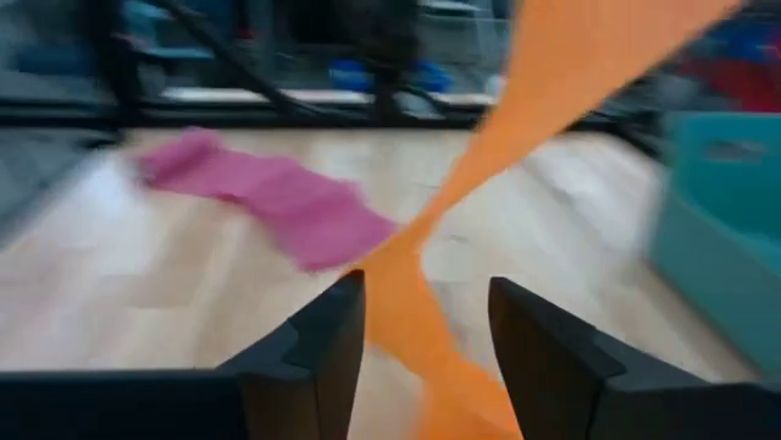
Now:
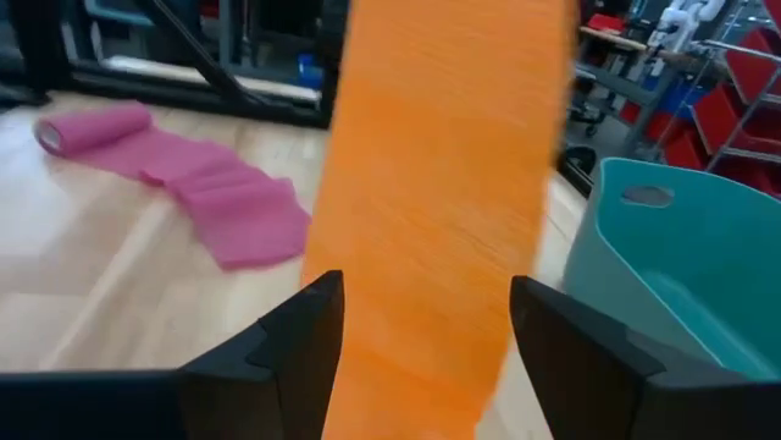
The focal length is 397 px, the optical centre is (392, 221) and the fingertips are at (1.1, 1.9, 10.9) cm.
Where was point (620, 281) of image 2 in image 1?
[716, 246]
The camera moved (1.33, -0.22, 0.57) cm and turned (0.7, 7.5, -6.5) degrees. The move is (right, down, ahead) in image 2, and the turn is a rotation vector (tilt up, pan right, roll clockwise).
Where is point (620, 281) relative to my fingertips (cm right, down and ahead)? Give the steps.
Match in image 1: (716, 246)
Lens distortion: small, but the shift is too small to rely on once the turn is undone
Depth by eye ≈ 29.6 cm
Right of the camera = (x - centre x) * depth / focal length = (620 - 392) * 29.6 / 397 = 17.0 cm
Down from the camera = (y - centre y) * depth / focal length = (281 - 221) * 29.6 / 397 = 4.5 cm
From the fingertips = (right, down, depth) - fingertips = (17.0, 4.5, 29.6) - (1.1, 1.9, 10.9) = (15.9, 2.6, 18.7) cm
Would closing now pinch that exact spot? no
